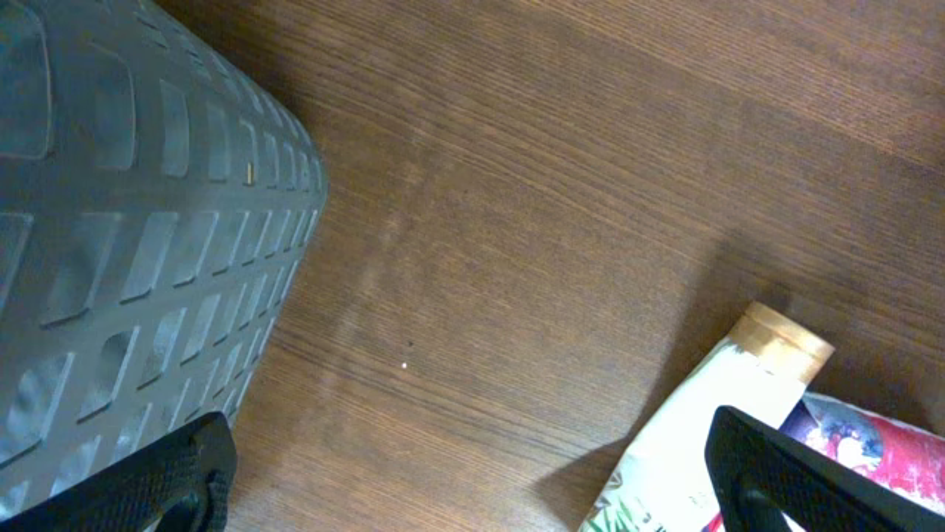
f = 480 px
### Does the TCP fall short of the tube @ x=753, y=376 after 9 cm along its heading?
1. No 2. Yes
2

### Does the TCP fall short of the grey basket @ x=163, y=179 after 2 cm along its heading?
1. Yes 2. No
1

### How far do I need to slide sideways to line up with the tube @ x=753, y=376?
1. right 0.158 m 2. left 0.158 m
1

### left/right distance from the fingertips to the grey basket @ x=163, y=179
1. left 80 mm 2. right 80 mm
1

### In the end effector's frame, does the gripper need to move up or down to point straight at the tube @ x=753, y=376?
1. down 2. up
1

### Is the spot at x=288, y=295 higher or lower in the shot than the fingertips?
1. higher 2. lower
1

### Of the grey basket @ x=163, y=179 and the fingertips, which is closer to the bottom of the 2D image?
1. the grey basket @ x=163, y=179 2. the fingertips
2

